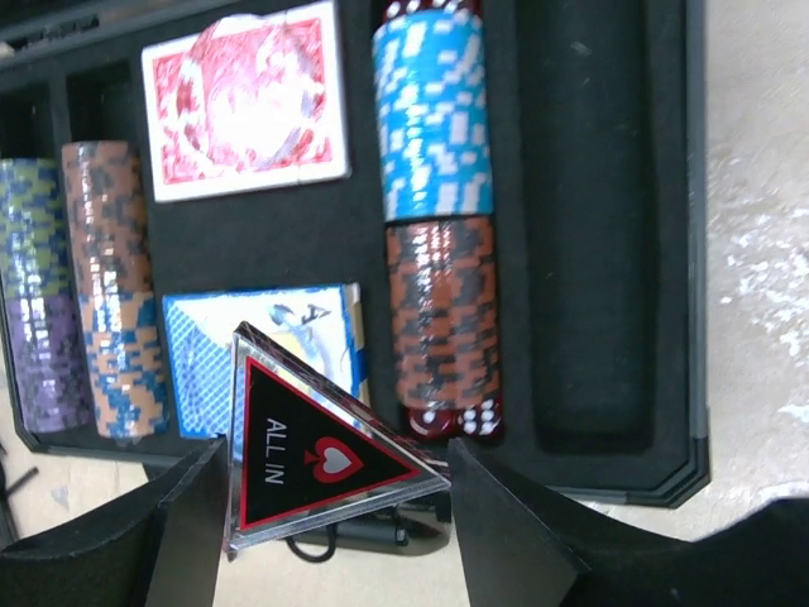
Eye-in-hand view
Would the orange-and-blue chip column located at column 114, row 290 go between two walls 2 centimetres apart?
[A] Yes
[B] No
B
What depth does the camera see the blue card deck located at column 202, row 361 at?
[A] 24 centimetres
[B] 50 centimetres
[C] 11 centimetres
A
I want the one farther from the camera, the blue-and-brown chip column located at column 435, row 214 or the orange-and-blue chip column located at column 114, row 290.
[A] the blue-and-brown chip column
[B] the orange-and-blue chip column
B
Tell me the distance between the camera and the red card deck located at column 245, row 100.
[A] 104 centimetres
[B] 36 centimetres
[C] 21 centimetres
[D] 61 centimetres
C
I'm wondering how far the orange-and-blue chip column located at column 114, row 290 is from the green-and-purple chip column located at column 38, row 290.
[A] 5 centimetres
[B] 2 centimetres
A
